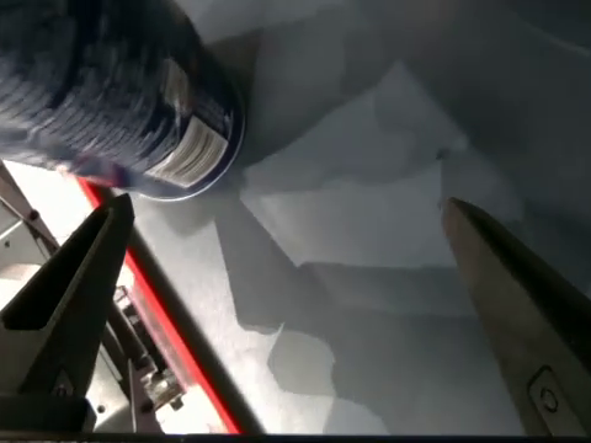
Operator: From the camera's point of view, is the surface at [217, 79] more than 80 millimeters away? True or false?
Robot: True
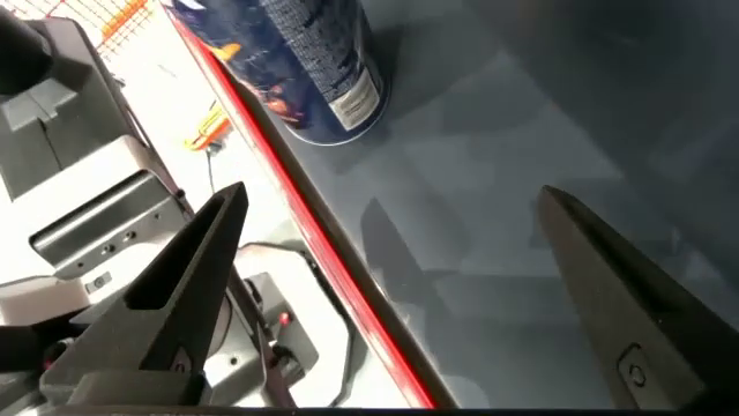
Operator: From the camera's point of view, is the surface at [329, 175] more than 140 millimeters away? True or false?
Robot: True
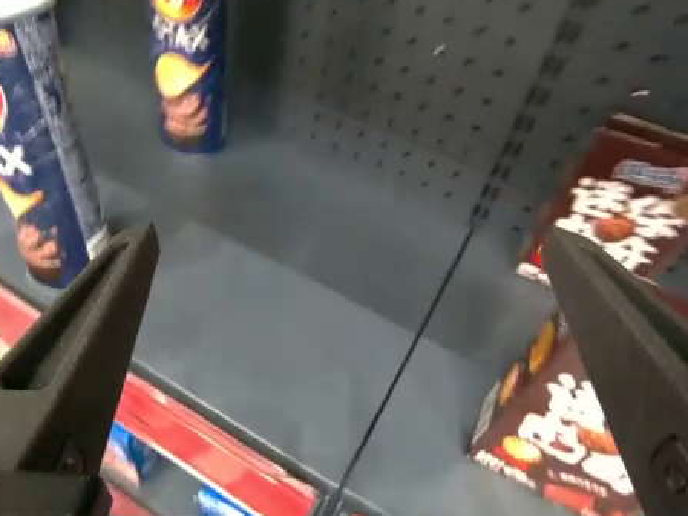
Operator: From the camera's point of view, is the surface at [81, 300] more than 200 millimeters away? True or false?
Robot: False
